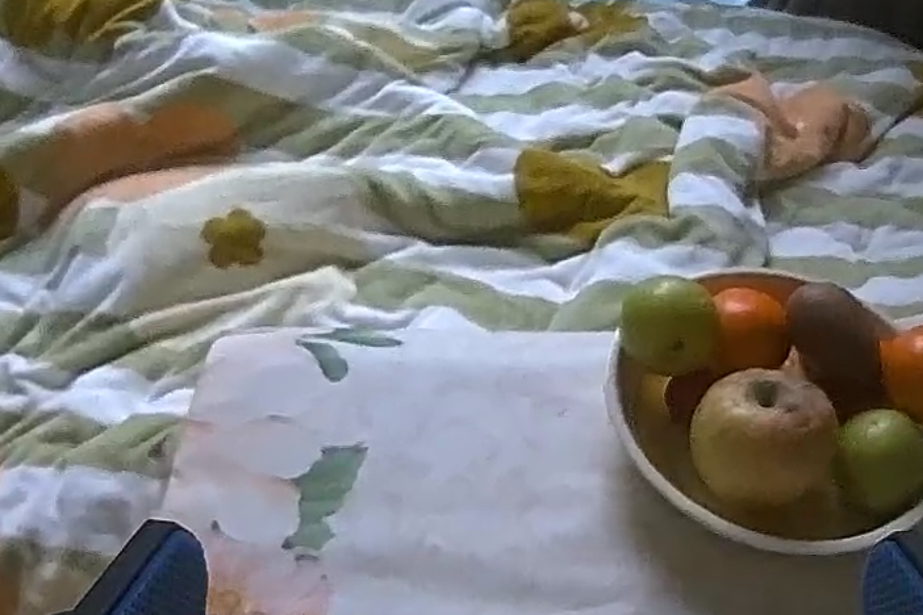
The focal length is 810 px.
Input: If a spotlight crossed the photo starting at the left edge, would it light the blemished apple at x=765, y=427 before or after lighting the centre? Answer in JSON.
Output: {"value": "after"}
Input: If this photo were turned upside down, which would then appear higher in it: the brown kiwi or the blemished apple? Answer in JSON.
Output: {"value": "the blemished apple"}
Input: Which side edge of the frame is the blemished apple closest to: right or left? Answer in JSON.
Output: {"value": "right"}
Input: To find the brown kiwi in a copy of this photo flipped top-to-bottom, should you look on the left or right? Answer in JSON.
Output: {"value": "right"}
